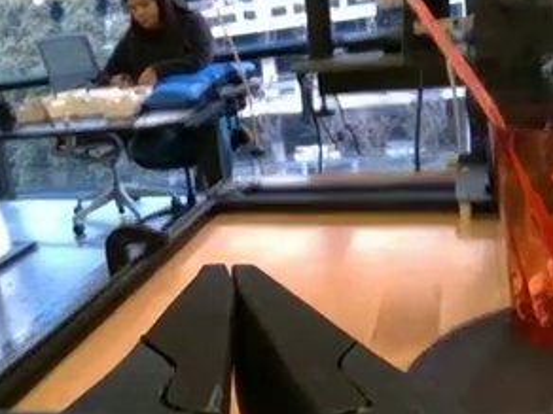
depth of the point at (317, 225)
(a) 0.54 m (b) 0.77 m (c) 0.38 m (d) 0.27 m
(b)
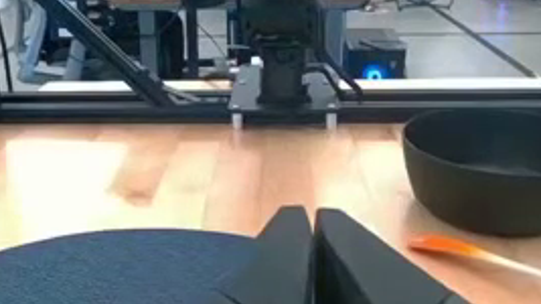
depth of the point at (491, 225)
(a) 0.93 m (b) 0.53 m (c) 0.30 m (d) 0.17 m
(b)
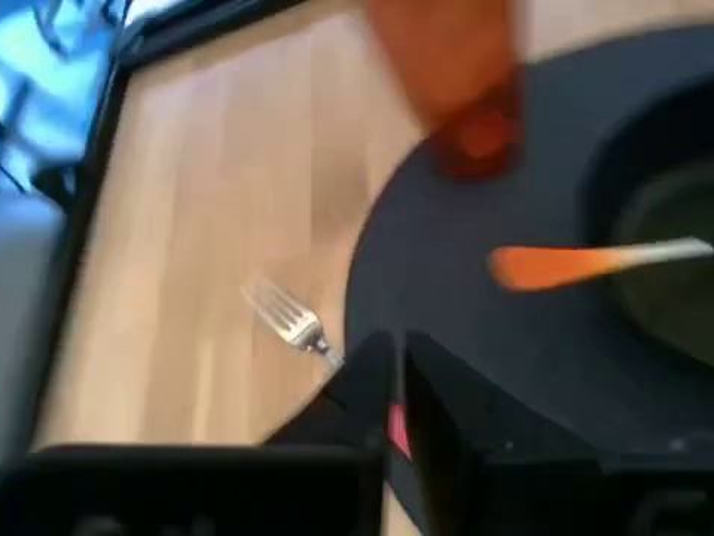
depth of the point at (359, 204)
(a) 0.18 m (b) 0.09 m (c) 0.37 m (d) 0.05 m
(c)
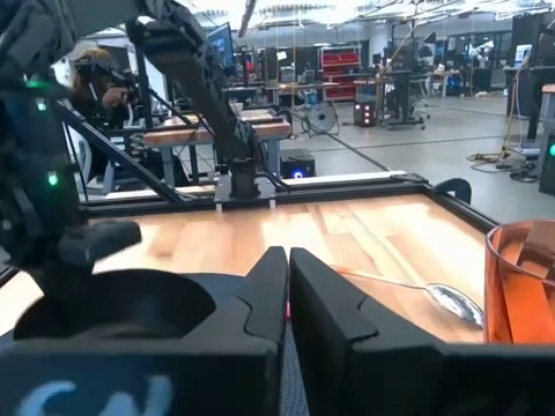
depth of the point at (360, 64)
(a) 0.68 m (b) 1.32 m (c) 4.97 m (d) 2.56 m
(c)
